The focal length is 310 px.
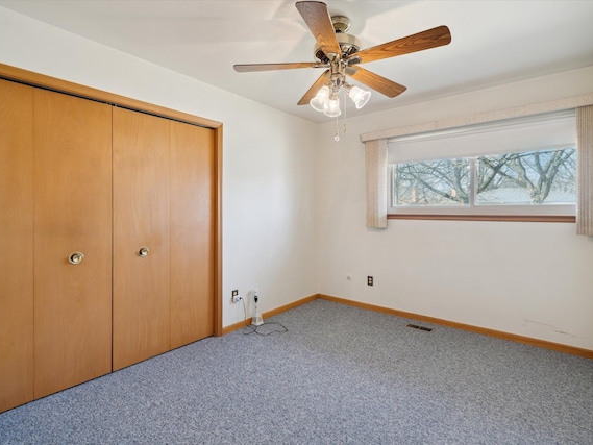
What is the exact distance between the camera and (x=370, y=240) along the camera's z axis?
12.4 ft

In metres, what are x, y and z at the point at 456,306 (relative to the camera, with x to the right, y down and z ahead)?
(1.65, 0.87, 3.17)

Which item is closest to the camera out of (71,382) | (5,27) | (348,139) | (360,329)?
(5,27)

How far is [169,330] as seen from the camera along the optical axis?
2.73m

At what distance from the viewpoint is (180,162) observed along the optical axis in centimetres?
278

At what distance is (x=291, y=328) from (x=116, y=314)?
1.59m

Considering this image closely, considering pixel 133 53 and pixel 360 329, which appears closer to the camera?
pixel 133 53

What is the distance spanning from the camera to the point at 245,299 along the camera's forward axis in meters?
3.33

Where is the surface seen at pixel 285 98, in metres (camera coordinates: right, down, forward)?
(-0.12, -1.29, 3.27)

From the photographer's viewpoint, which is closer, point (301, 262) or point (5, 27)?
point (5, 27)

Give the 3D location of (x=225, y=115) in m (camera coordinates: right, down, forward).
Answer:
(-0.69, -1.05, 3.09)

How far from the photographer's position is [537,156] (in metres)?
2.76

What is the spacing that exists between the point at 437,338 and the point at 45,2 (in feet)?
12.4

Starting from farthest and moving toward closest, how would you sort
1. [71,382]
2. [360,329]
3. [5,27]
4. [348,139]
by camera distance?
1. [348,139]
2. [360,329]
3. [71,382]
4. [5,27]

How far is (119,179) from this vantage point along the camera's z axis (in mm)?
2396

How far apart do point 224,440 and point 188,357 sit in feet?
3.50

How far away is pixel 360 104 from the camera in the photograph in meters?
2.00

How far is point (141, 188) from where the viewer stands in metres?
2.52

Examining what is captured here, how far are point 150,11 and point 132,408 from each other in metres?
2.39

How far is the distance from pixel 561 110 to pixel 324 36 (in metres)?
2.30

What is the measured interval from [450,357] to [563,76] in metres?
2.52

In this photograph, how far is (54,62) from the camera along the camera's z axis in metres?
2.06

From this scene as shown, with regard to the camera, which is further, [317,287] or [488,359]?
[317,287]
